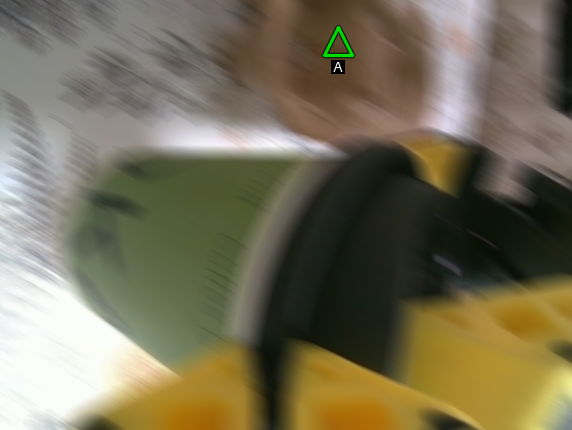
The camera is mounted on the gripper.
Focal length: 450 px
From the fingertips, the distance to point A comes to 20.6 cm.
